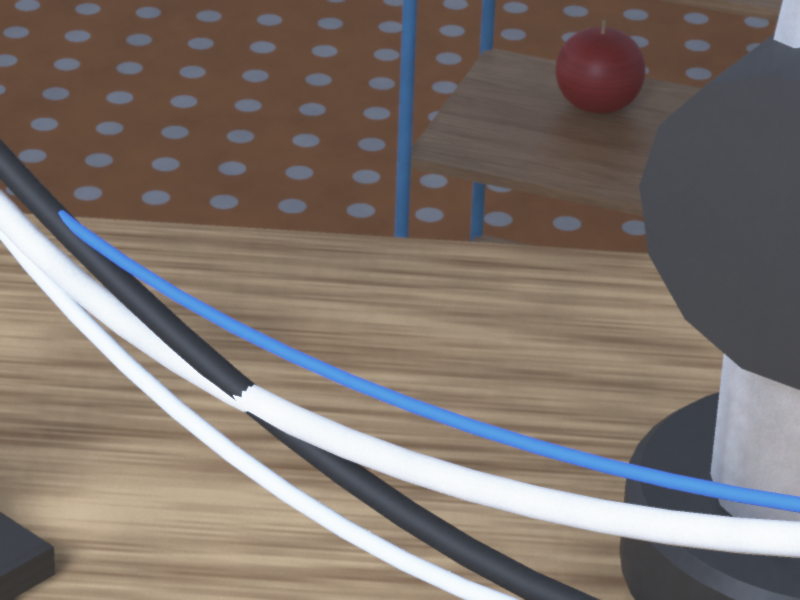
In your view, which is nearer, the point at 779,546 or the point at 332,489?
the point at 779,546

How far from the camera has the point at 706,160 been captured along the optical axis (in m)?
0.780

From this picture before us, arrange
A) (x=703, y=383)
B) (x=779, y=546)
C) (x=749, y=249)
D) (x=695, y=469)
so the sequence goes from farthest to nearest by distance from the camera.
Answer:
1. (x=703, y=383)
2. (x=695, y=469)
3. (x=749, y=249)
4. (x=779, y=546)

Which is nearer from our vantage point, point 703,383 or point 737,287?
point 737,287

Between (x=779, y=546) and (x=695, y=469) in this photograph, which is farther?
(x=695, y=469)

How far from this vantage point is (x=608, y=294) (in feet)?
3.383

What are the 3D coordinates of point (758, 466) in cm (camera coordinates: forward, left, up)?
(83.8, -10.7, -5.0)

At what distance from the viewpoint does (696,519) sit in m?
0.601

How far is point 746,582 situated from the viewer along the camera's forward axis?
830mm

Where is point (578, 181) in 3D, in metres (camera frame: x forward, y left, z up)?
(1.801, -0.115, 0.076)

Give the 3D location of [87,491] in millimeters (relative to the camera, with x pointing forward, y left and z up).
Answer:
(917, 102, -63)

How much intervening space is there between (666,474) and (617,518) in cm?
1.9

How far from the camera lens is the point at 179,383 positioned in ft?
3.191

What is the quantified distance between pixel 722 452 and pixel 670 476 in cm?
25.8

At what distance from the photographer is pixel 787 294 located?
78.4 cm

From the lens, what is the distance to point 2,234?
0.743m

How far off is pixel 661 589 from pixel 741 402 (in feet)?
0.208

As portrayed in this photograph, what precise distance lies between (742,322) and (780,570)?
0.279ft

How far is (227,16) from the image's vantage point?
105.67 inches

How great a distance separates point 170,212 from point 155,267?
1334 millimetres

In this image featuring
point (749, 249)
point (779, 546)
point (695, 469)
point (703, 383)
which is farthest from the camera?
point (703, 383)

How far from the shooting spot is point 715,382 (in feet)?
3.227

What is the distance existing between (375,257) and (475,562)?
401 mm
